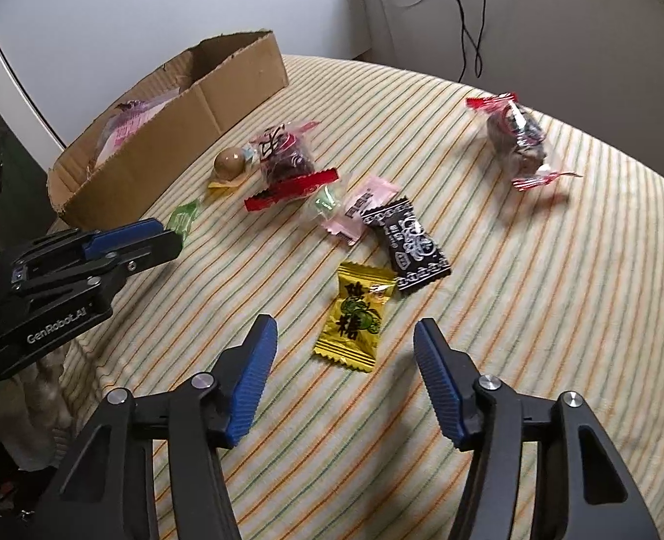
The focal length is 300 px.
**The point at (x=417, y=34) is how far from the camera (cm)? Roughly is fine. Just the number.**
45

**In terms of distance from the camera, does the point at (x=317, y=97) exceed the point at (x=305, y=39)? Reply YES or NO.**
NO.

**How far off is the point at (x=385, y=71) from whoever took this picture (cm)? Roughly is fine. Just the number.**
24

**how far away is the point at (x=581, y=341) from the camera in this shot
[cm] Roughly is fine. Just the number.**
11

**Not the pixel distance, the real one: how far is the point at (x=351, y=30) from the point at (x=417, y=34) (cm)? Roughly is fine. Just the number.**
14

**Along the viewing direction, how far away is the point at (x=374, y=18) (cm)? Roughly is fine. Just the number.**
47

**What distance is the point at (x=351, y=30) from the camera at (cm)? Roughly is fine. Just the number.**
49

